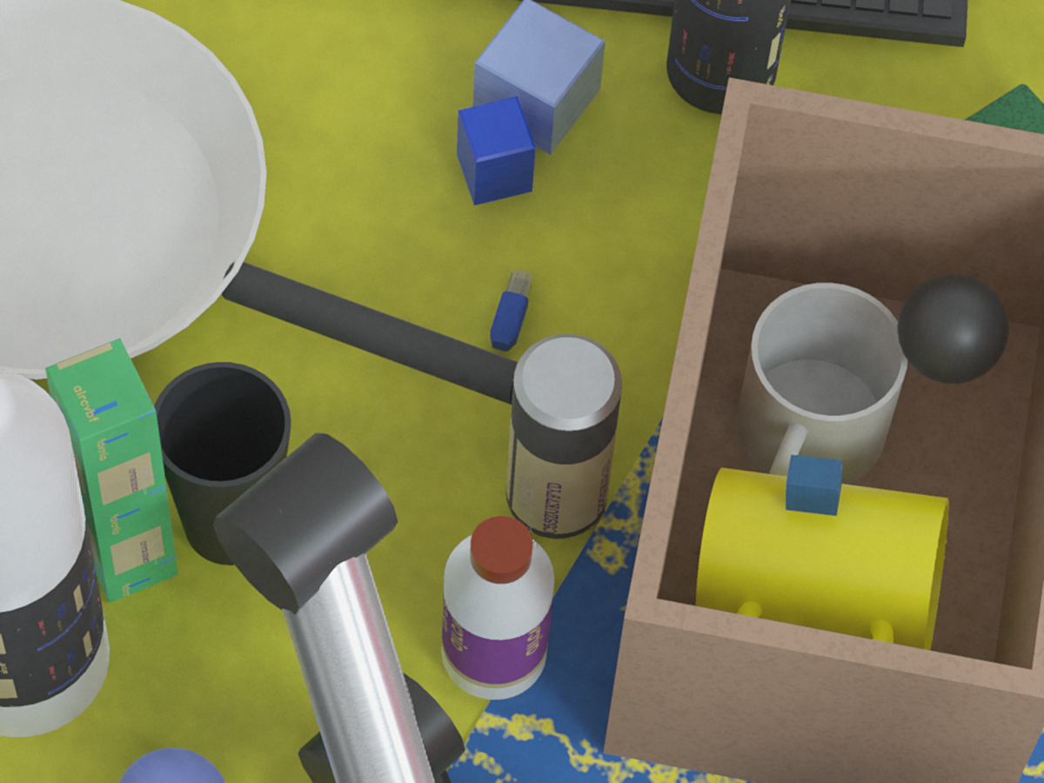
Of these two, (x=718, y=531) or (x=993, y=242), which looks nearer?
(x=718, y=531)

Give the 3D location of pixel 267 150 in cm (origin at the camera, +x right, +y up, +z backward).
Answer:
(-14.0, 13.3, -184.7)

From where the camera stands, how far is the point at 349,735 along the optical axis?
4.716ft

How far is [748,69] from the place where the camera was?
1824 mm

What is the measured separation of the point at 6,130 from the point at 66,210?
62mm

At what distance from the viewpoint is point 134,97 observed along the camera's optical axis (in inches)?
73.04

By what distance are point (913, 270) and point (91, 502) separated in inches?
18.21

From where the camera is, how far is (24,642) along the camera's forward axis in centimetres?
158.4

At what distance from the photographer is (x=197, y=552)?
1.732m

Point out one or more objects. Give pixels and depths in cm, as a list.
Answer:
- box [117, 467]: 159.3 cm
- ball [953, 329]: 166.4 cm

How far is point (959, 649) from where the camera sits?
1.720 m

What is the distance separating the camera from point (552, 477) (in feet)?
5.496

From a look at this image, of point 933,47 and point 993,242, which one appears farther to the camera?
point 933,47

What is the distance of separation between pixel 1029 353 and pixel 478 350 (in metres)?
0.306

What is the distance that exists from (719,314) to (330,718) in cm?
45.0

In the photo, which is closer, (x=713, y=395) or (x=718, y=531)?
(x=718, y=531)

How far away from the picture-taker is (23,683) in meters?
1.625

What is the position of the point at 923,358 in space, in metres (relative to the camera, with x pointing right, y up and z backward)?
(0.200, 0.016, -1.675)
